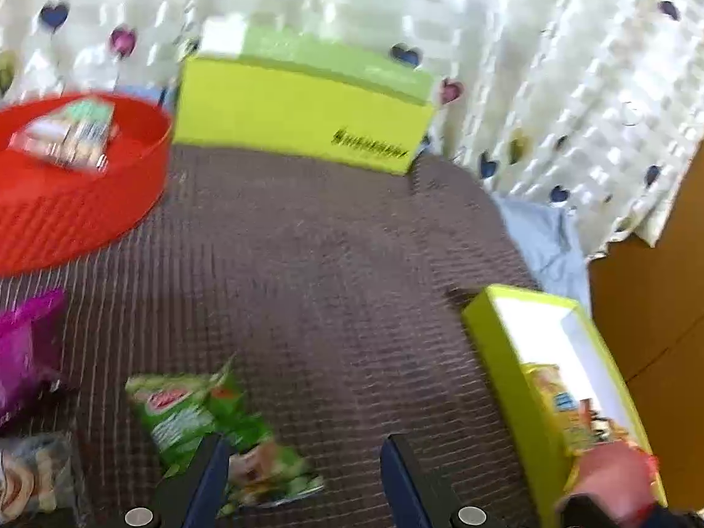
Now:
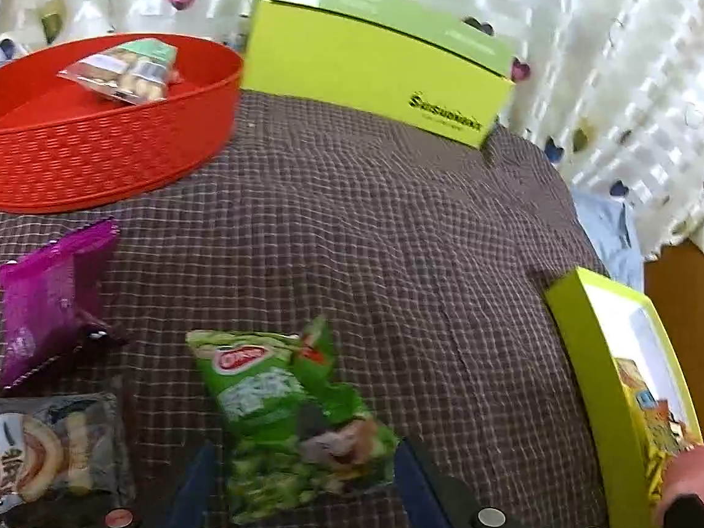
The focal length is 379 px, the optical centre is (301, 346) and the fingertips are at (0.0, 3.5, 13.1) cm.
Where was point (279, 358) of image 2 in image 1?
[197, 397]
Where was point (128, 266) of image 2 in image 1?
[77, 322]
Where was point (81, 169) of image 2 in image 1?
[34, 239]
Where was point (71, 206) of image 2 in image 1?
[27, 270]
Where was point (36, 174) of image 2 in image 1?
out of view
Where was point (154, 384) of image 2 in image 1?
[103, 422]
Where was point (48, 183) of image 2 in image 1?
[6, 253]
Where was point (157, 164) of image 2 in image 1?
[99, 228]
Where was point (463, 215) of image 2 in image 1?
[375, 249]
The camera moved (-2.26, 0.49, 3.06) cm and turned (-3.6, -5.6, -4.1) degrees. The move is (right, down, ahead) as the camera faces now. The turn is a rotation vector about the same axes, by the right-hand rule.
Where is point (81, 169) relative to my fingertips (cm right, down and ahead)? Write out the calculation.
Match in image 1: (34, 239)
Lens distortion: too large to triangulate
Estimated depth ≈ 14.8 cm
Right of the camera ≈ -10.8 cm
Down from the camera ≈ -8.7 cm
Offset = (right, down, depth) − fingertips = (-10.8, -8.7, 14.8) − (0.0, 3.5, 13.1) = (-10.8, -12.2, 1.7) cm
Between the fingers? no
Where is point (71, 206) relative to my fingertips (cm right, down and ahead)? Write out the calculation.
Match in image 1: (27, 270)
Lens distortion: too large to triangulate
Estimated depth ≈ 16.3 cm
Right of the camera ≈ -12.1 cm
Down from the camera ≈ -7.4 cm
Offset = (right, down, depth) − fingertips = (-12.1, -7.4, 16.3) − (0.0, 3.5, 13.1) = (-12.1, -10.9, 3.2) cm
Between the fingers? no
